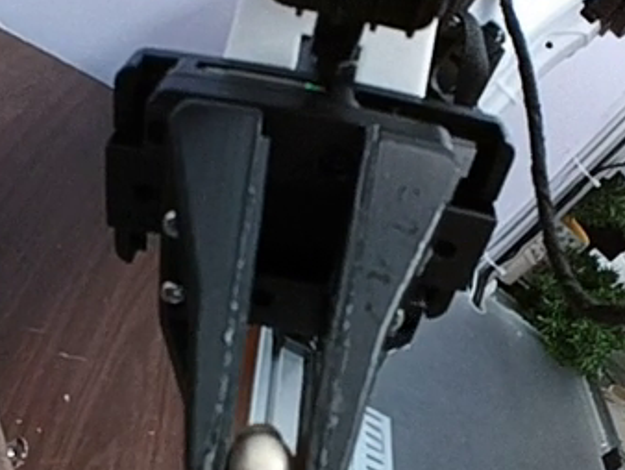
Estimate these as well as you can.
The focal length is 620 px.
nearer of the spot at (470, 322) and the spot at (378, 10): spot at (378, 10)
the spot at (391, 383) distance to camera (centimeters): 54.0
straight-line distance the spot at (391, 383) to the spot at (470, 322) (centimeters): 23.0
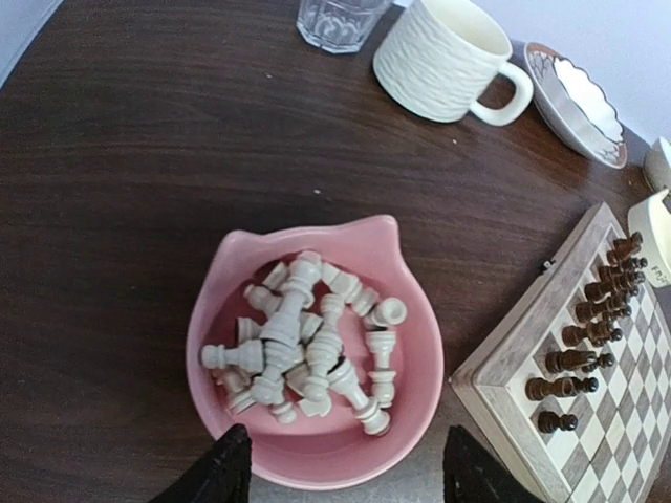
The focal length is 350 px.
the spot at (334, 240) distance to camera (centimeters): 18.1
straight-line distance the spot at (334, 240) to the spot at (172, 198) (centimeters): 10.5
